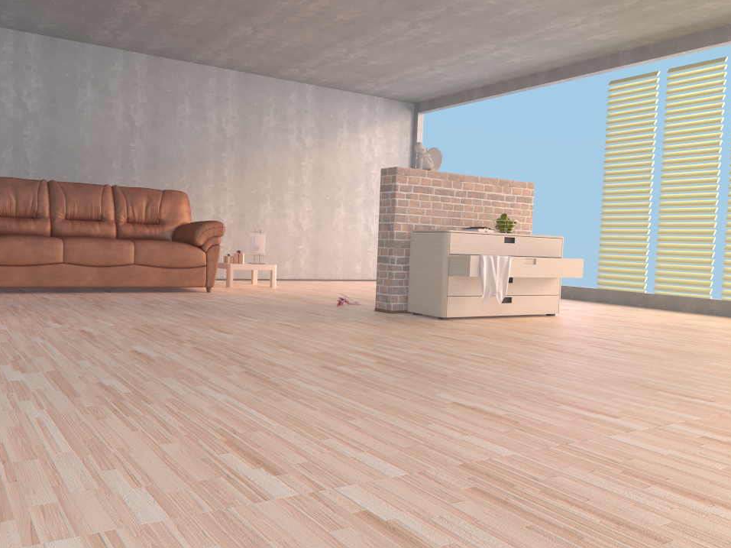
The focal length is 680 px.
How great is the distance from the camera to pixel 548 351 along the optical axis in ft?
11.0

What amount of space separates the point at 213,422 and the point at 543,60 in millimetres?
6293

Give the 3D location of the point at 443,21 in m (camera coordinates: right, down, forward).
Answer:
(0.68, -2.21, 5.97)

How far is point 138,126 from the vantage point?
740 centimetres

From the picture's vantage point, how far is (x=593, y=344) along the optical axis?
12.1 feet

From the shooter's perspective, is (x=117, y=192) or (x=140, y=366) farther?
(x=117, y=192)

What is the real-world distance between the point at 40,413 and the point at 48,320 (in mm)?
2129

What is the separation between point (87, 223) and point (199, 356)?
12.7 ft

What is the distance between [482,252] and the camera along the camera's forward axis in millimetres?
4744

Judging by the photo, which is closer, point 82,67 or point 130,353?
point 130,353

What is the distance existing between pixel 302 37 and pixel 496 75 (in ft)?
7.87

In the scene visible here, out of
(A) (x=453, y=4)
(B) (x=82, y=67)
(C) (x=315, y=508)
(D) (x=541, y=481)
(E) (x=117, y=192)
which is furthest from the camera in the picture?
(B) (x=82, y=67)

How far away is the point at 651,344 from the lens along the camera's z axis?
3779mm

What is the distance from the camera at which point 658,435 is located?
6.11 ft

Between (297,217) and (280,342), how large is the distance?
538cm

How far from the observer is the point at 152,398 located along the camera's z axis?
6.71 feet

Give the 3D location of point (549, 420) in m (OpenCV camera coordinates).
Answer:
(0.54, 0.43, 1.97)

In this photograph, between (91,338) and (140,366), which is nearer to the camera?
(140,366)

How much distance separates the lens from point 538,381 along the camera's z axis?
2.57m

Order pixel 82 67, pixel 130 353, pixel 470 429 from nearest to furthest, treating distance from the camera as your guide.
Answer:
pixel 470 429 < pixel 130 353 < pixel 82 67

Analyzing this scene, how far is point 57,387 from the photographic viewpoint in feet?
7.01

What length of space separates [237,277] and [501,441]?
21.9 ft

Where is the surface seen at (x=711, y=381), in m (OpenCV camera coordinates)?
(1.39, 0.43, 2.72)
